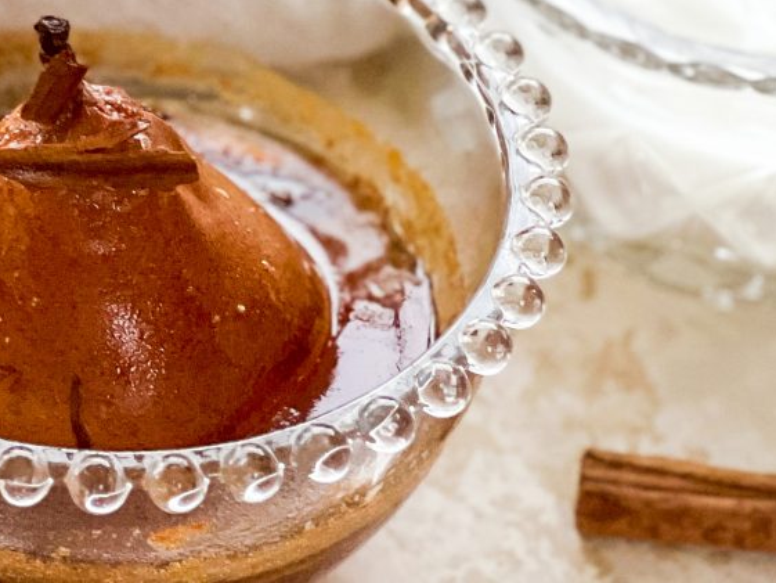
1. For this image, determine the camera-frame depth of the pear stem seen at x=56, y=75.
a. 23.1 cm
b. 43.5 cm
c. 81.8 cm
b.
